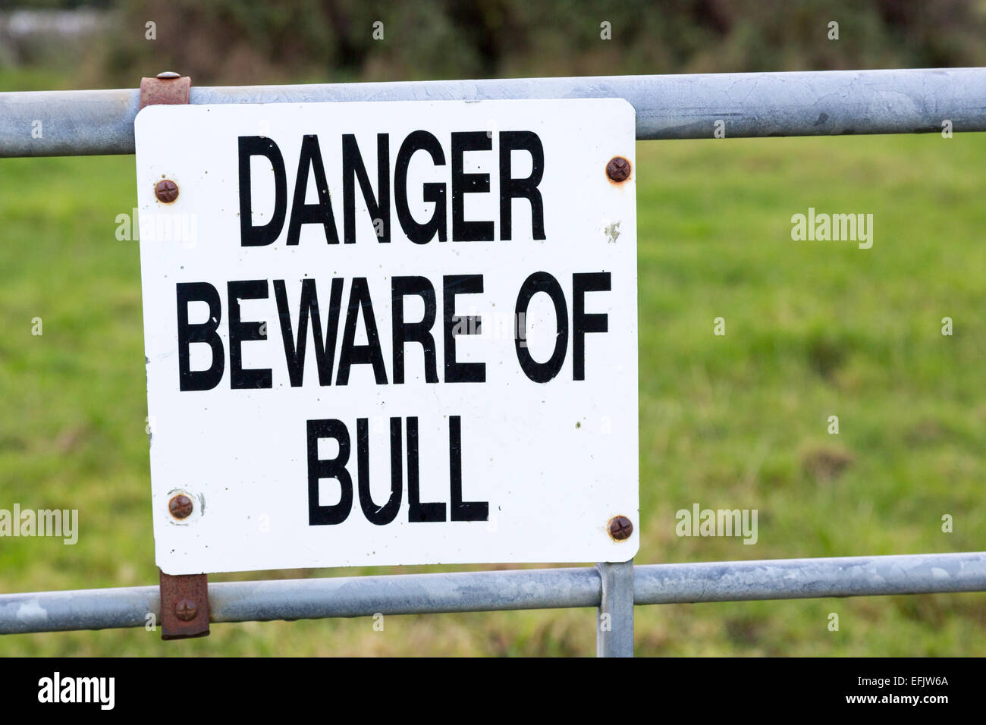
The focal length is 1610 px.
Q1. Looking at this photo, what's the depth of the rectangular metal sign at pixel [388, 331]? Answer in cm. Answer in JSON.
A1. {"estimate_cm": 101.8}

Q2. Guess how far the point at [602, 440] is from the lens. Answer in cm. Answer in JSON.
A2. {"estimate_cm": 104.0}

Q3. Depth of the point at [253, 511] from the viewer? Answer in cm. Answer in JSON.
A3. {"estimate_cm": 103.1}

Q4. From the camera, how far is the point at [177, 456]? Answer in cm. Answer in JSON.
A4. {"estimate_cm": 102.4}

